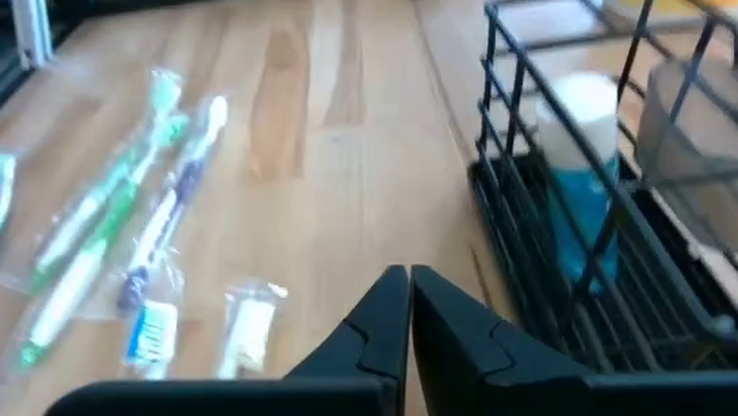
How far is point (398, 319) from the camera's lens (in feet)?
0.249

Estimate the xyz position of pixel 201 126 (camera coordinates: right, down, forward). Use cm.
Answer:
(-12.2, -5.9, 32.2)

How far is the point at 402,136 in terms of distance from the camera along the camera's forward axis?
29.1 cm

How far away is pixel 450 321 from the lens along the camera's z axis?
75mm

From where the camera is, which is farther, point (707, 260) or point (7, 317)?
point (7, 317)

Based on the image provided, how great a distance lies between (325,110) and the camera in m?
0.324

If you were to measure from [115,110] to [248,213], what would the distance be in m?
0.189

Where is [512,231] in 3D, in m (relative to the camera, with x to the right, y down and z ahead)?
(0.066, 0.011, 0.203)

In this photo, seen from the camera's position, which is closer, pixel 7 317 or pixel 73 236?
pixel 7 317

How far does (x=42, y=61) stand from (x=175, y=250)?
34.7cm

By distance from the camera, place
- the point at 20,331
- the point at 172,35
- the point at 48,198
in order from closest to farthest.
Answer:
the point at 20,331, the point at 48,198, the point at 172,35

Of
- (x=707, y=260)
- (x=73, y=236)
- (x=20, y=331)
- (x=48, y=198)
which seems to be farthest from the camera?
(x=48, y=198)

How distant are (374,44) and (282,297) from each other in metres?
0.260

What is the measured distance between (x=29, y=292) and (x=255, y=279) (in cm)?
12.3

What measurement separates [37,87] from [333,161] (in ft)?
1.062

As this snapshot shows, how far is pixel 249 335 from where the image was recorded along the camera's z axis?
19.9 cm

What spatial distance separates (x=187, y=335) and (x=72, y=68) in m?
0.360

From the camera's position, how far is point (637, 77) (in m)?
0.308

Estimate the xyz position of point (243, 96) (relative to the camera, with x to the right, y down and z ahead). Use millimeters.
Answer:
(-99, -88, 350)

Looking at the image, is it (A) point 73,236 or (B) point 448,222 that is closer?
(B) point 448,222

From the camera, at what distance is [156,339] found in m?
0.200

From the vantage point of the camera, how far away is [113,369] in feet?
0.642

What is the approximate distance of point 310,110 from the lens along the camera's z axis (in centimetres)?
32.6
